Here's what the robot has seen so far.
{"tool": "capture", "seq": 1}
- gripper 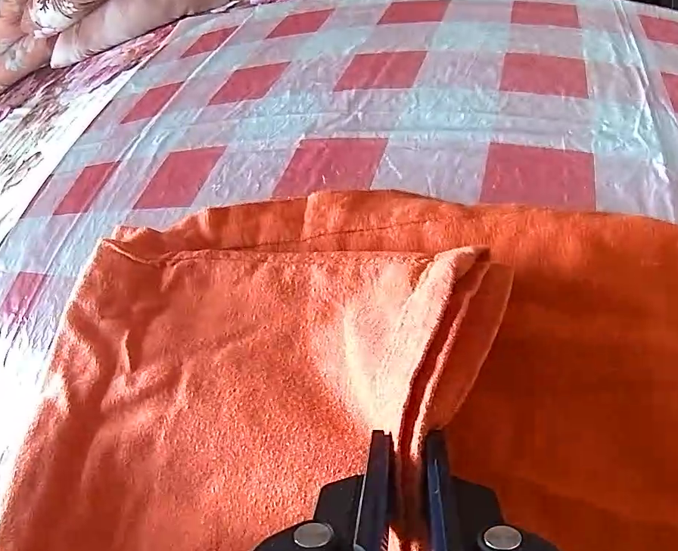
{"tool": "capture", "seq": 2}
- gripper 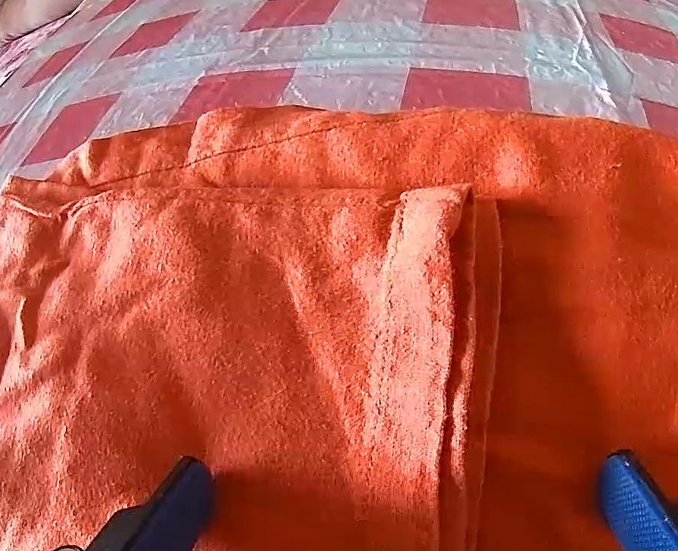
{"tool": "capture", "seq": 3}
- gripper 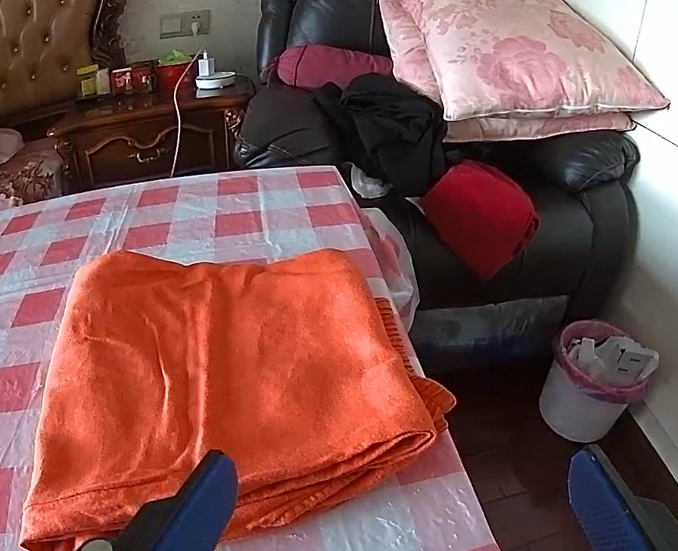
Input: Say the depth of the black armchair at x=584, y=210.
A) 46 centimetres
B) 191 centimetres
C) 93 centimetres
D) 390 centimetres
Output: C)
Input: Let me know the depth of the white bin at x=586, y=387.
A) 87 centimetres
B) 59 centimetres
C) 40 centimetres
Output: A)
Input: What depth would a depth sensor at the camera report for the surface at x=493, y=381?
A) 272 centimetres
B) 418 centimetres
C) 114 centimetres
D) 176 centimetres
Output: C)
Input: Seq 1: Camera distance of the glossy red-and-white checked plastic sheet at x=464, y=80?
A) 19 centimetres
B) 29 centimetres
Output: B)
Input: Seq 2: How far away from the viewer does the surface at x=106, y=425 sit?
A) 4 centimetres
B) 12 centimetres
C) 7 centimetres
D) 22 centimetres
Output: B)
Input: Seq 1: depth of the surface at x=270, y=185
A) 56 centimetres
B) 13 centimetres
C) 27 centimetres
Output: C)
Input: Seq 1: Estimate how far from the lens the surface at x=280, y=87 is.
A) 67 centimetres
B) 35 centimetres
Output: B)
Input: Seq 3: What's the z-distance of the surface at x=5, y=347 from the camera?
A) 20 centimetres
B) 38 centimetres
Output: B)
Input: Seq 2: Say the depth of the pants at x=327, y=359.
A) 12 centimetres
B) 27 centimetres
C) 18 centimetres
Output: A)
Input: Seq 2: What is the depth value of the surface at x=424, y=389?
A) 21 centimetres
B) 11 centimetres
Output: B)
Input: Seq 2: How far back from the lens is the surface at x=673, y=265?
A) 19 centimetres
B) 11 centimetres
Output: B)
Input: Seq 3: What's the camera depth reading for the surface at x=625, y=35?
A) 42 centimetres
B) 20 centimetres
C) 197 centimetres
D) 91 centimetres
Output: D)
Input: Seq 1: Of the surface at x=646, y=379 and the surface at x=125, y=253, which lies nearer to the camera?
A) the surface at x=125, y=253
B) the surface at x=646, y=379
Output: B)
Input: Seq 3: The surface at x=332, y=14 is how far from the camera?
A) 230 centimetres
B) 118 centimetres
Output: B)
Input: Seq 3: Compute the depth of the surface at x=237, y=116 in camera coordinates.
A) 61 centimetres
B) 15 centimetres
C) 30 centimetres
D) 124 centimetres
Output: D)
